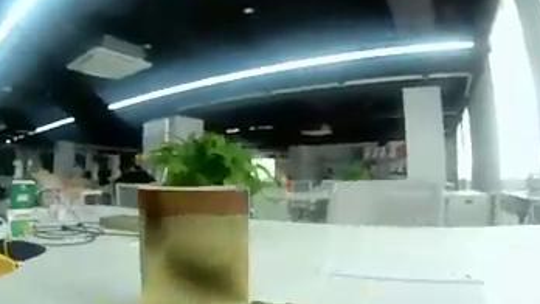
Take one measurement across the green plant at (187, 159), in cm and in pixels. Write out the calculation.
Actual size ≈ 36.9 cm
Edge pixels: (145, 155), (259, 166)
Size in pixels = √((259 − 145)² + (166 − 155)²) = 115 px
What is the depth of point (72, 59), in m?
3.810
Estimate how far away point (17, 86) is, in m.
4.168
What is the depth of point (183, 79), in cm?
468.1
